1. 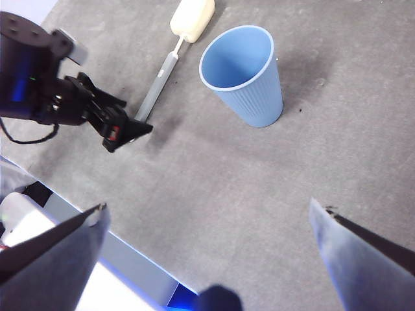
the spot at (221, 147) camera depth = 39.9 cm.
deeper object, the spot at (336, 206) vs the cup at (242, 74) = The cup at (242, 74).
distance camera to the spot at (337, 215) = 9.9 cm.
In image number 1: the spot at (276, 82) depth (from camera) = 32.3 cm.
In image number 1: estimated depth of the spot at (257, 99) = 31.8 cm.
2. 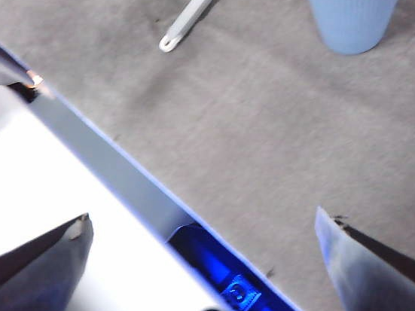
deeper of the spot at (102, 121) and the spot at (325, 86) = The spot at (102, 121).
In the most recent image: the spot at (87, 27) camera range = 45.8 cm.
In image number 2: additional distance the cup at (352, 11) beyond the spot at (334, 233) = 13.7 cm.
